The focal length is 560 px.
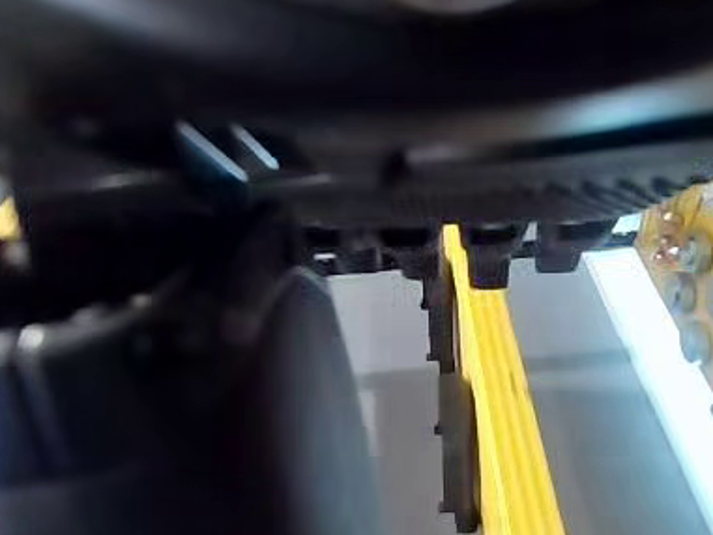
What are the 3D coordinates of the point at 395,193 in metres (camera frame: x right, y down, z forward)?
(0.005, -0.008, 0.066)

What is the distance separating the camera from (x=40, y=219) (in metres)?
0.05

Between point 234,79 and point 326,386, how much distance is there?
35 mm

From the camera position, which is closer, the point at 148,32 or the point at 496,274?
the point at 148,32

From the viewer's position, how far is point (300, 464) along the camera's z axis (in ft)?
0.19

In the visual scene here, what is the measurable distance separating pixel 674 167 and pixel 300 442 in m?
0.05

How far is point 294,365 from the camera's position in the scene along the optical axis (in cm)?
6.2

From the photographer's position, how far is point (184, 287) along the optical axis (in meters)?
0.05

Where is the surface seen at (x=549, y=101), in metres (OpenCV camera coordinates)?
(0.018, -0.016, 0.054)

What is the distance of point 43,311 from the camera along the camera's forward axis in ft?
0.17

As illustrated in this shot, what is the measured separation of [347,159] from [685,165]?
0.04 m

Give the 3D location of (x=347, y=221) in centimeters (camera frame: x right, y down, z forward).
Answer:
(-0.1, -0.6, 7.2)

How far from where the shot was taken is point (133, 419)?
0.156 ft

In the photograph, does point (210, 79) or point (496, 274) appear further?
point (496, 274)

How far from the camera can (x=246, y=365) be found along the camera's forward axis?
54 millimetres

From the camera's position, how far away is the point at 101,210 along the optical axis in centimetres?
5.4

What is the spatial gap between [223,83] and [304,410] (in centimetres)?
3.4

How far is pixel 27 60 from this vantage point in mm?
54

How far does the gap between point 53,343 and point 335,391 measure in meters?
0.03
